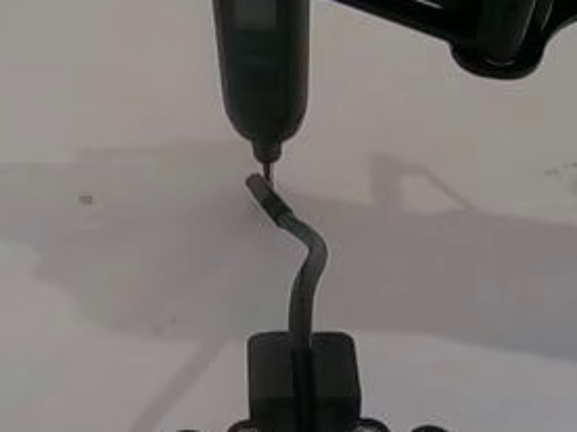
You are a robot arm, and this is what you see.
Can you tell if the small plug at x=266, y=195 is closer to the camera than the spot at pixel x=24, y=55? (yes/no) Yes.
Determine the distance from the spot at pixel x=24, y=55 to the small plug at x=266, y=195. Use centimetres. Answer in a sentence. distance from the spot at pixel x=24, y=55 to the small plug at x=266, y=195 is roughly 14.5 cm
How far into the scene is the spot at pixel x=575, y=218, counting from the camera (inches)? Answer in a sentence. The z-distance from the camera to the spot at pixel x=575, y=218 is 12.2 in.
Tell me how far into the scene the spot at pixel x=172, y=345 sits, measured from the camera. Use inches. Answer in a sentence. The spot at pixel x=172, y=345 lies at roughly 10.4 in from the camera.
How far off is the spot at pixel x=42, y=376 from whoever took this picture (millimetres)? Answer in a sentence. The z-distance from the camera to the spot at pixel x=42, y=376 is 258 mm.
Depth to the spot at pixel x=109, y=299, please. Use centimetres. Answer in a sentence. Looking through the camera, the spot at pixel x=109, y=299 is about 27.9 cm away.
